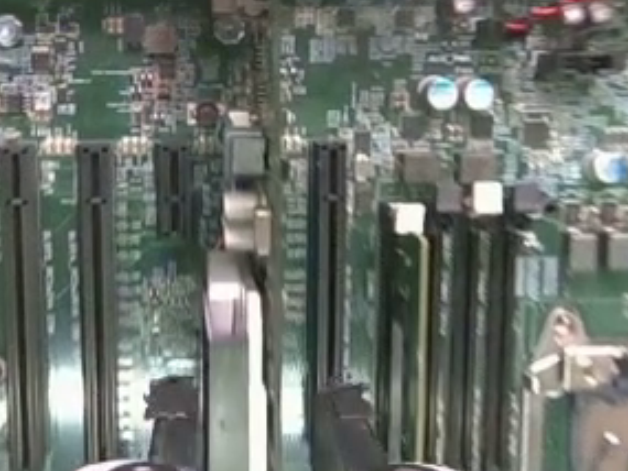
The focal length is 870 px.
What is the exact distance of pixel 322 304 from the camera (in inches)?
9.33

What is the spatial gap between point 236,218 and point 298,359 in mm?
78

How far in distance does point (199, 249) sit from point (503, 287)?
0.273 feet

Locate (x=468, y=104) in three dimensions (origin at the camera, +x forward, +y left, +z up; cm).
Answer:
(22.9, -4.0, 3.4)

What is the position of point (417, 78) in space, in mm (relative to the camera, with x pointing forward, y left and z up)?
(234, -27, 42)

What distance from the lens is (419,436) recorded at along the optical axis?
25.0cm

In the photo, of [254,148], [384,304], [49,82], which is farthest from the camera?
[384,304]

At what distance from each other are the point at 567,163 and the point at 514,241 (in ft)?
0.09

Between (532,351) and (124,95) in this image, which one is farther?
(532,351)

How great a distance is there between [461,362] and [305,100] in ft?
0.28

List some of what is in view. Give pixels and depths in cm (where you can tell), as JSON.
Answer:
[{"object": "green motherboard", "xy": [611, 190], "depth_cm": 24.8}, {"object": "gpu", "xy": [232, 370]}]

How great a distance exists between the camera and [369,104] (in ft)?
0.77

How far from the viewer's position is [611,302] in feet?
0.83

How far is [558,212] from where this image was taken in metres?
0.25

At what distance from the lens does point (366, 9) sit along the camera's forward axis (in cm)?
22.9

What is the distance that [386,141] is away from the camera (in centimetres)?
23.6

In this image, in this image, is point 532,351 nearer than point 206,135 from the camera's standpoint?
No

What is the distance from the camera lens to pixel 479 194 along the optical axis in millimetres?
225
